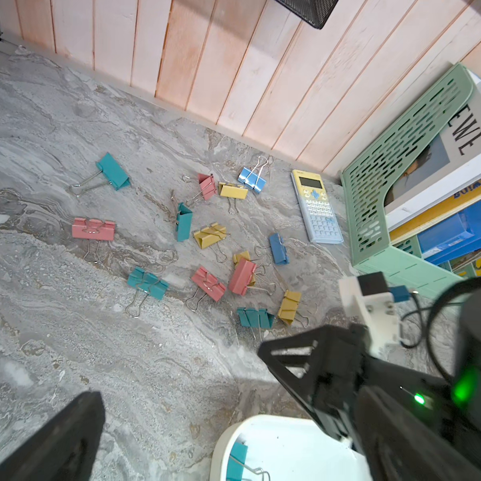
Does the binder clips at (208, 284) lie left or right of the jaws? left
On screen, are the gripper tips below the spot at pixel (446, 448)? no
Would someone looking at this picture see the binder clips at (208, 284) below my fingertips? no
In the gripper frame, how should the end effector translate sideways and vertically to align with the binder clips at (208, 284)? left 3.2 centimeters, then down 14.3 centimeters
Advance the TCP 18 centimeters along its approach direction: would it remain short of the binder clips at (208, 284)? yes
